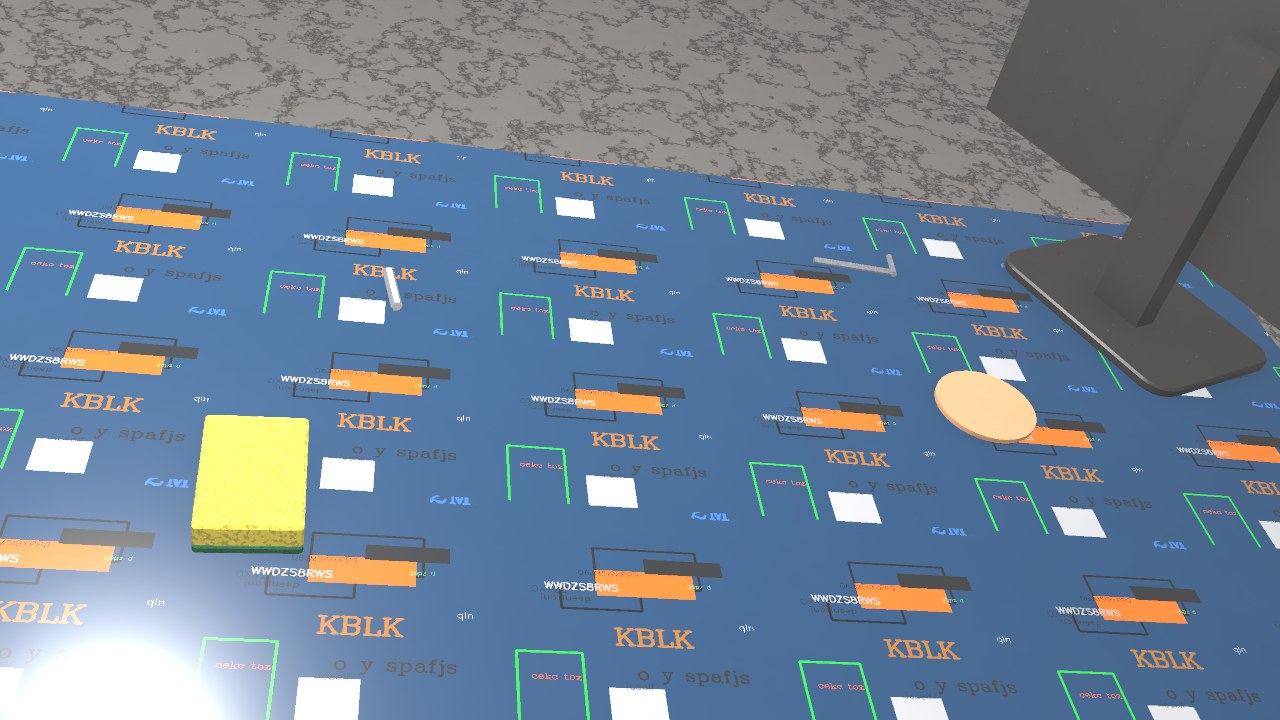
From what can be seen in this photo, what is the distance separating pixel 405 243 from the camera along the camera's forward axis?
3.652 feet

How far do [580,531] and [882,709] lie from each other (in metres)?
0.23

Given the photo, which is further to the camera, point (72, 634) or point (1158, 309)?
point (1158, 309)

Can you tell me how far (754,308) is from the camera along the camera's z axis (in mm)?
1142

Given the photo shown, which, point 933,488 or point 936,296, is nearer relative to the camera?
point 933,488

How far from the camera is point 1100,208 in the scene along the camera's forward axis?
333.6 cm

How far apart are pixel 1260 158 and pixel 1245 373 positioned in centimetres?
21.1

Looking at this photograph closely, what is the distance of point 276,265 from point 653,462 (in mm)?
351

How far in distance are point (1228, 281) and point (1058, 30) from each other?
0.970ft

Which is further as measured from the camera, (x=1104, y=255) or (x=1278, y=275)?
(x=1104, y=255)

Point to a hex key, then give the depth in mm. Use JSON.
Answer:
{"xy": [859, 266], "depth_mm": 1222}

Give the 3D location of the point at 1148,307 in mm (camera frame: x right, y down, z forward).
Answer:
(471, -49, 1213)

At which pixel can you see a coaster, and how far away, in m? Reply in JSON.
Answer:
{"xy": [985, 407], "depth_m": 1.091}

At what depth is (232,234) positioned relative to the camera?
1074 millimetres

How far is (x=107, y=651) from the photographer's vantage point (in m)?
0.75

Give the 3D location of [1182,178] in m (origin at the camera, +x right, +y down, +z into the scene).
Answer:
(0.478, -0.160, 1.153)

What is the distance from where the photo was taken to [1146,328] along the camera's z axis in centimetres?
122.9

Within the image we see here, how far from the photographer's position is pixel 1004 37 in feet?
13.49

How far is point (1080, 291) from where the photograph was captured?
1.26 metres
